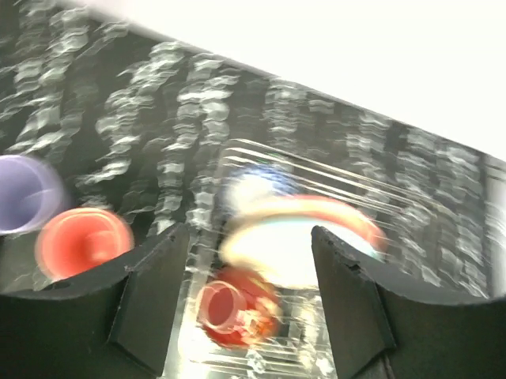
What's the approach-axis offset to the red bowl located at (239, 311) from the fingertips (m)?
About 0.053 m along the axis.
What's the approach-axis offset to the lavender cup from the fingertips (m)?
About 0.153 m along the axis.
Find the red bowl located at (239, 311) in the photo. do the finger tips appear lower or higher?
The finger tips are higher in the photo.
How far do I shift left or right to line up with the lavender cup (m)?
Something like 0.265 m to the left.
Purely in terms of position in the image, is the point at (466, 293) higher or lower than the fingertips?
The point at (466, 293) is lower in the image.
